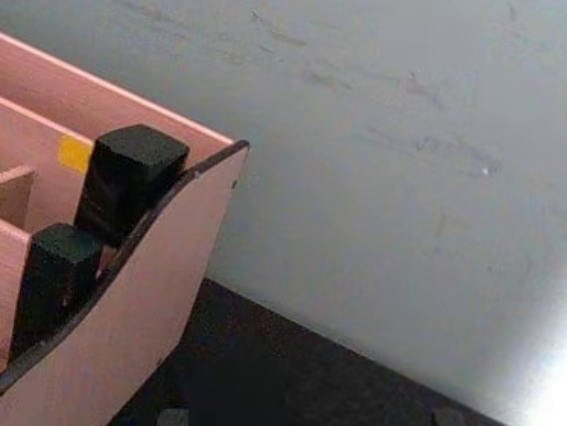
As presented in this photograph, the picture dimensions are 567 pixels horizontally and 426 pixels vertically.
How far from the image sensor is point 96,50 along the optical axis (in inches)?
16.91

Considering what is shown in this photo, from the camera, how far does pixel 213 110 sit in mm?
419

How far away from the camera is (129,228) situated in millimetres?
238

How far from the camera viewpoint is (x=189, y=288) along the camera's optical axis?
32.9 centimetres

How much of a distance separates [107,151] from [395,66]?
214 millimetres

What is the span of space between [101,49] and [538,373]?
1.261 ft

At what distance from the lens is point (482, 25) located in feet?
1.170

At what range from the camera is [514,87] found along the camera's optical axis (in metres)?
0.363

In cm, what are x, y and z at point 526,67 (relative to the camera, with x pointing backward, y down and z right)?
(-35.8, -8.6, 14.4)

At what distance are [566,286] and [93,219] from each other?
0.306m

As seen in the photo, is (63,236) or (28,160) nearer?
(63,236)

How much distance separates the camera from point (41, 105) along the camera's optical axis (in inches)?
13.34

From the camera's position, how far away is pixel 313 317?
449 millimetres

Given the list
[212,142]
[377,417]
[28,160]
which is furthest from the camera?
[377,417]

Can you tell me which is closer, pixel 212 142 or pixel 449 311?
pixel 212 142

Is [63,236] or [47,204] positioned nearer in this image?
[63,236]

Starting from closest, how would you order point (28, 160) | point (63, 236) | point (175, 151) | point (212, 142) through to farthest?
point (63, 236)
point (175, 151)
point (28, 160)
point (212, 142)

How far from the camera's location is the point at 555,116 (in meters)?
0.361

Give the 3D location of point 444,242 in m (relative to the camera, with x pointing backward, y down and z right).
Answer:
(-0.404, 0.020, 0.109)

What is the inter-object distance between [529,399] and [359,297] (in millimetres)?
142

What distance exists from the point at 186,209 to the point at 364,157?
173 millimetres

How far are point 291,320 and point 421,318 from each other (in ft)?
0.321

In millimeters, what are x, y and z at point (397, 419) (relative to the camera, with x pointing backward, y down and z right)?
(-378, 132, 73)
